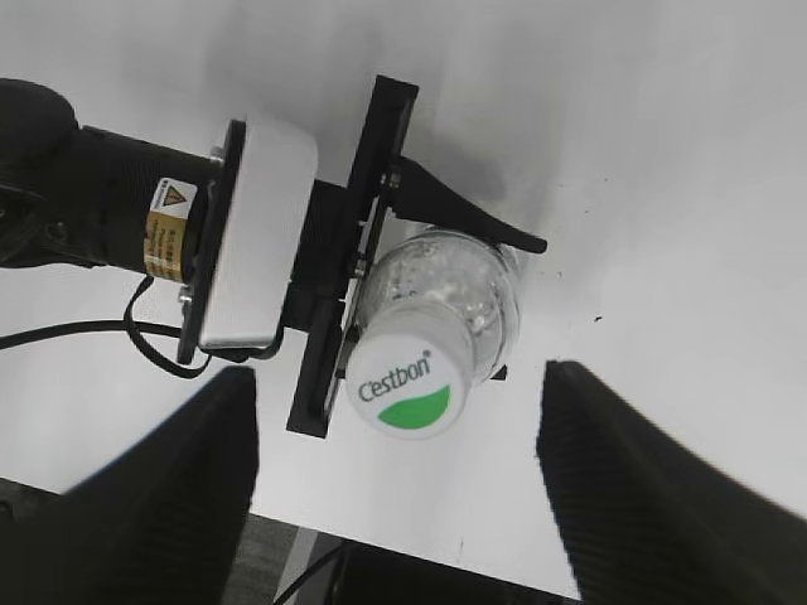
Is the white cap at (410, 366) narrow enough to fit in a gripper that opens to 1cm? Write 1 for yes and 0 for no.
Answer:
0
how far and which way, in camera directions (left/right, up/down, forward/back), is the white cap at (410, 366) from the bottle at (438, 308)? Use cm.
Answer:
0.7 to the left; 1.3 down; 1.4 back
